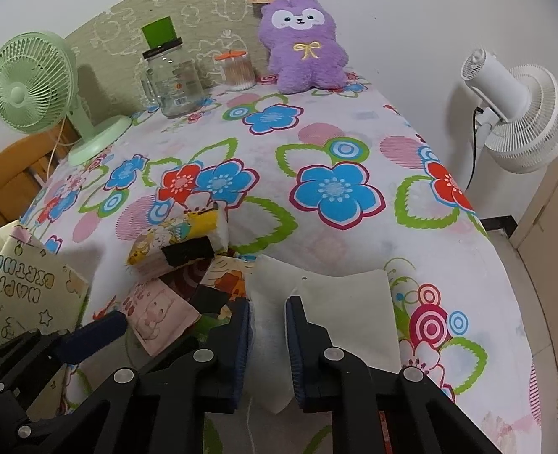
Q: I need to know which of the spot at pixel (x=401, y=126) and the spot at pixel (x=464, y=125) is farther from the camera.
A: the spot at pixel (x=464, y=125)
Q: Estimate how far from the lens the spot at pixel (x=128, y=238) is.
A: Roughly 22.5 cm from the viewpoint.
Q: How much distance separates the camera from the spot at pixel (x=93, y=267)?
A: 20.8 cm from the camera.
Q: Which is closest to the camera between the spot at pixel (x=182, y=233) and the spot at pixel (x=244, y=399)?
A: The spot at pixel (x=244, y=399) sits closer.
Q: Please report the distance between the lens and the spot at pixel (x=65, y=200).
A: The depth is 31.8 cm.
